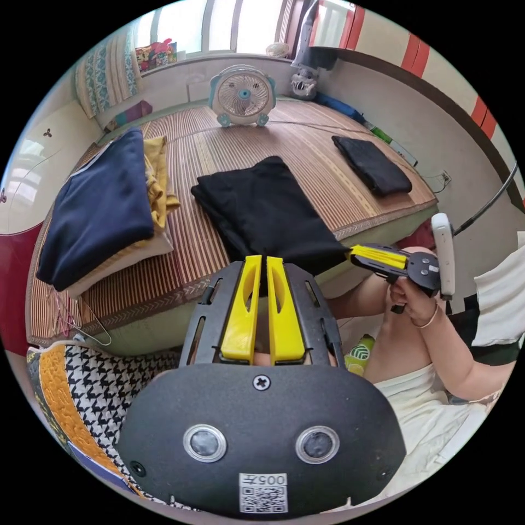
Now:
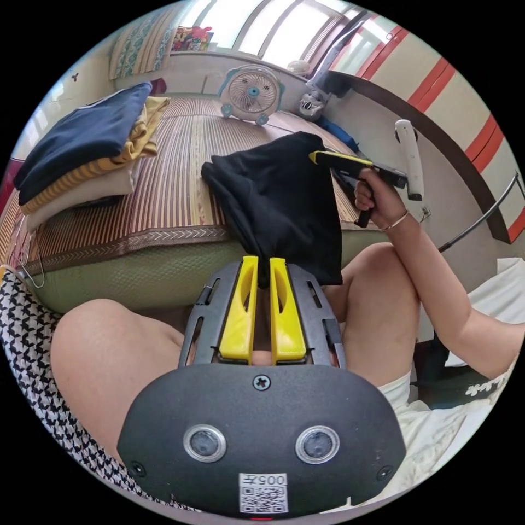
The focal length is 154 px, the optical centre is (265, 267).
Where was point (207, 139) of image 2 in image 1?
[217, 163]
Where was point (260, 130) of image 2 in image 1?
[263, 132]
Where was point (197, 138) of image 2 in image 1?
[207, 164]
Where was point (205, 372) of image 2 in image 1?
on the gripper
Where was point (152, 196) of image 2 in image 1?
[189, 243]
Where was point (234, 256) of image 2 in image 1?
hidden
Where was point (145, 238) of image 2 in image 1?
[199, 286]
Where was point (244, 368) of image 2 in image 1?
on the gripper
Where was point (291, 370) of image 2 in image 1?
on the gripper
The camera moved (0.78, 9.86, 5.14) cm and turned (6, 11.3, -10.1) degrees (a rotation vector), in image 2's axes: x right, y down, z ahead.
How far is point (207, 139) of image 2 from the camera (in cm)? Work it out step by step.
Match in image 1: (217, 163)
Lens distortion: too large to triangulate
Depth by eye ≈ 42.4 cm
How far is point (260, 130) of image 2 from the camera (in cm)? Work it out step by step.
Match in image 1: (263, 132)
Lens distortion: too large to triangulate
Depth by eye ≈ 62.5 cm
